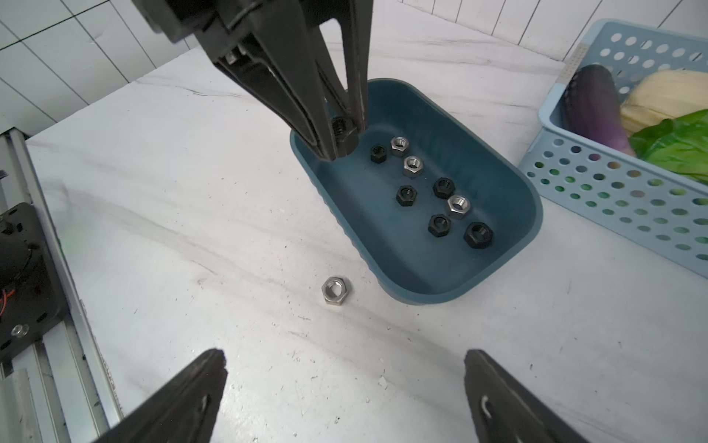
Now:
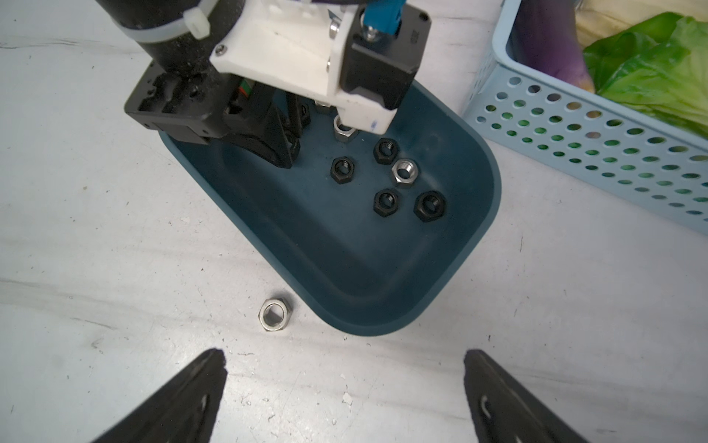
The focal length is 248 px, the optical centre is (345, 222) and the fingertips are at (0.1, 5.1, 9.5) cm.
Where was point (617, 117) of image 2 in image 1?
[656, 177]
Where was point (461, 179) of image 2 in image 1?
[507, 213]
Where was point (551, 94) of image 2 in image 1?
[591, 154]
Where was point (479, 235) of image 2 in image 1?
[519, 246]
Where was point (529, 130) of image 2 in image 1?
[575, 186]
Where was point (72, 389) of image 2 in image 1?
[176, 309]
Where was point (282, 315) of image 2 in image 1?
[340, 294]
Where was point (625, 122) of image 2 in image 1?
[665, 182]
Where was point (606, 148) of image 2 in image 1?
[652, 207]
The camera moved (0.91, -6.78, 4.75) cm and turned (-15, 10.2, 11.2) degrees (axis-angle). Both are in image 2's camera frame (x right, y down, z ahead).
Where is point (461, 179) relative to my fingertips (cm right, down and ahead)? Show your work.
Same point in image 1: (507, 213)
Lens distortion: small
Without the rotation = (507, 213) rotated by (15, -10.2, -11.2) degrees = (447, 123)
Parallax in y = 123 - 179 = -56 px
Pixels from centre = 123 - 222 = -99 px
Depth = (focal length * move down - pixels from centre * move ahead) / parallax = (248 * (-6.78) - (-99) * 4.75) / (-56) = (-1681.44 - (-470.25)) / (-56) = -1211.19 / (-56) = 21.6 cm
Right of the camera ~ 10.1 cm
Down from the camera ~ -3.5 cm
Offset = (right, down, depth) - fingertips = (10.1, -3.5, 21.6) - (0.1, 5.1, 9.5) = (10.0, -8.6, 12.1) cm
Between the fingers? no
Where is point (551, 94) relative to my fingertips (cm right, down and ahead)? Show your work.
Same point in image 1: (591, 154)
Lens distortion: small, but non-square pixels can throw off triangulation
Estimated depth ~ 18.5 cm
Right of the camera ~ 15.5 cm
Down from the camera ~ -8.9 cm
Offset = (right, down, depth) - fingertips = (15.5, -8.9, 18.5) - (0.1, 5.1, 9.5) = (15.4, -14.0, 9.0) cm
Between the fingers? no
